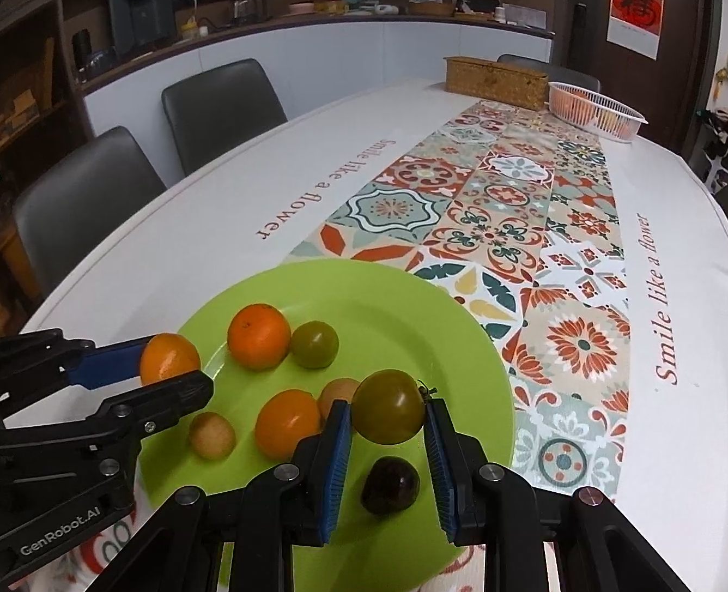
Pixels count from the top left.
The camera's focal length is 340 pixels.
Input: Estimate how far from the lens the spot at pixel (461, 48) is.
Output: 134.0cm
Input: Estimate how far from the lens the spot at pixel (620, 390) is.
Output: 17.2cm
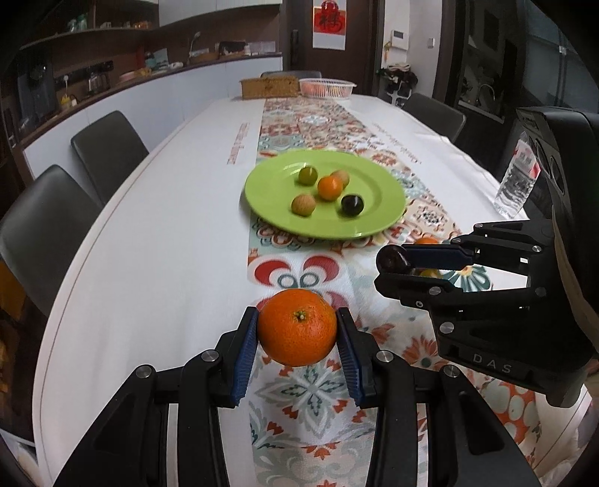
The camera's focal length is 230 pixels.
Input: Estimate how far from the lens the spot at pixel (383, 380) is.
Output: 6.5cm
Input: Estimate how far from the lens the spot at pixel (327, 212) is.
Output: 27.9cm
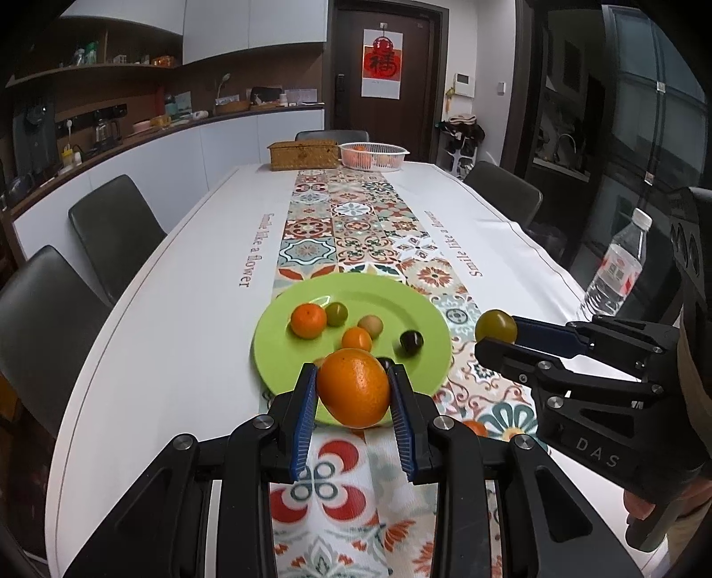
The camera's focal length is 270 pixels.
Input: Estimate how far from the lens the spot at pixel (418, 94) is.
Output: 182.4cm
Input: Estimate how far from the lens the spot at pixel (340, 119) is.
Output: 193.7cm
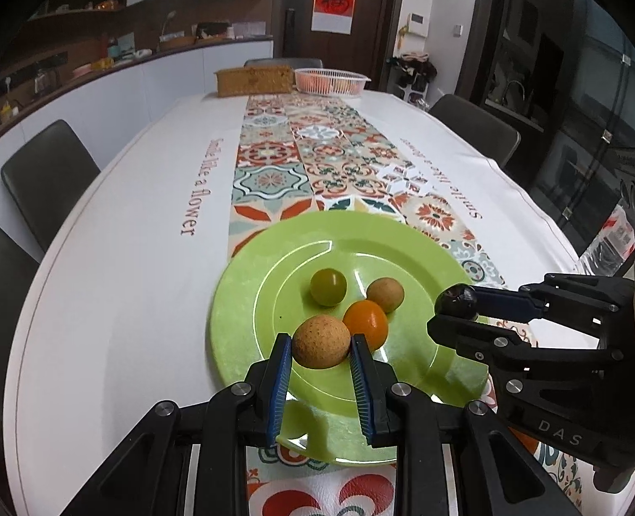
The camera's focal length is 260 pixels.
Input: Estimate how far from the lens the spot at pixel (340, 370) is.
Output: 16.3cm
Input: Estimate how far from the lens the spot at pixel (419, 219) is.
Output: 29.7cm
